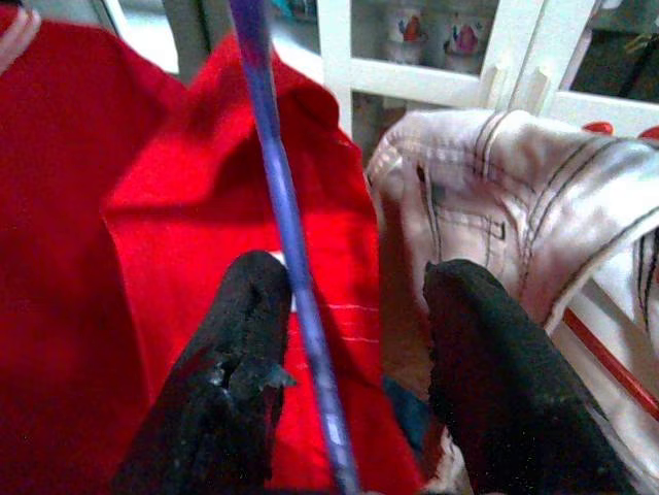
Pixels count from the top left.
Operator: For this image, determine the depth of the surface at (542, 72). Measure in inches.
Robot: 23.9 inches.
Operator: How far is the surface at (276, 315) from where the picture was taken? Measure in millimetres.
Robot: 82 millimetres.
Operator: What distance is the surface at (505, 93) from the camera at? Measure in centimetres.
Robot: 65.8 centimetres.
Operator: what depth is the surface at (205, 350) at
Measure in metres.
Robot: 0.066 metres.
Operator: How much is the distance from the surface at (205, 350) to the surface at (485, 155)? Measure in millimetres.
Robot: 212 millimetres.
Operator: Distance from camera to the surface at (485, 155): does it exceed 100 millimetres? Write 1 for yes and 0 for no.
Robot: 1
